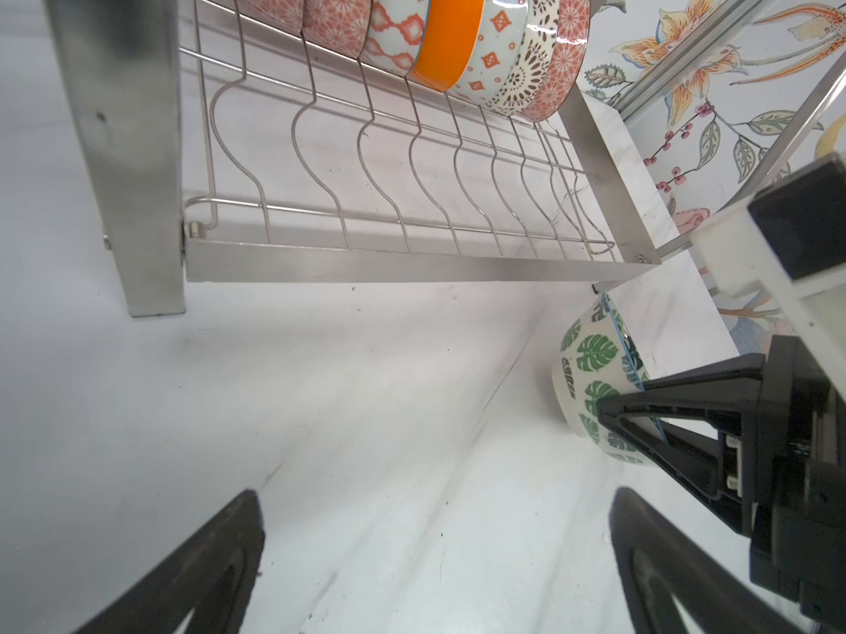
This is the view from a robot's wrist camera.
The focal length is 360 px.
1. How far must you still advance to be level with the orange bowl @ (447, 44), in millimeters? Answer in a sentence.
Counting only the direction the gripper points, the orange bowl @ (447, 44) is ahead of the jaw tips by 223 mm.
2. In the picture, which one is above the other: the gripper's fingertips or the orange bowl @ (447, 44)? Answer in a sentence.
In the picture, the orange bowl @ (447, 44) is above the gripper's fingertips.
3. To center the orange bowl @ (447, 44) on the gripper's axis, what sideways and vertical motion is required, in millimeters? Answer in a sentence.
The sideways and vertical offset from the gripper's axis to the orange bowl @ (447, 44) is 6 mm to the right and 128 mm up.
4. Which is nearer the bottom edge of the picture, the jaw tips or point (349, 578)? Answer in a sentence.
Point (349, 578) is nearer the bottom of the picture than the jaw tips.
